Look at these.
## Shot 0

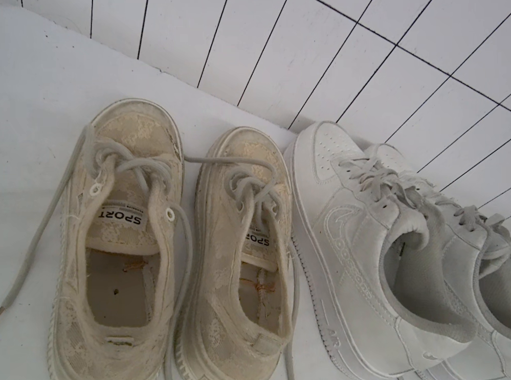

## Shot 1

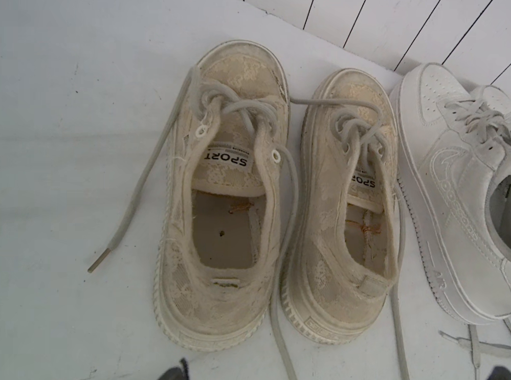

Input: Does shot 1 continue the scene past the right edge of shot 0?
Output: No
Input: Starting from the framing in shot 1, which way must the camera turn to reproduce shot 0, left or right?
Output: Right
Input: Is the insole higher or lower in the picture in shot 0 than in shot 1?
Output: Lower
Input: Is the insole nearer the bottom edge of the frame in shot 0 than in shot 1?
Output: Yes
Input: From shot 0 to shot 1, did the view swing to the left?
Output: Yes
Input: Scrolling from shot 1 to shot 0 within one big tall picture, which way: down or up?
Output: Up
